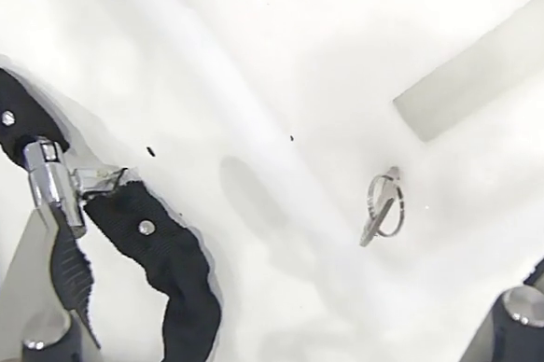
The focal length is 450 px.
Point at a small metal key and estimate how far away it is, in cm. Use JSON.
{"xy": [382, 205], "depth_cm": 20.5}
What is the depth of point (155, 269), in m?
0.222
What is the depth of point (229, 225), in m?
0.226
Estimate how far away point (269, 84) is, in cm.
20.1
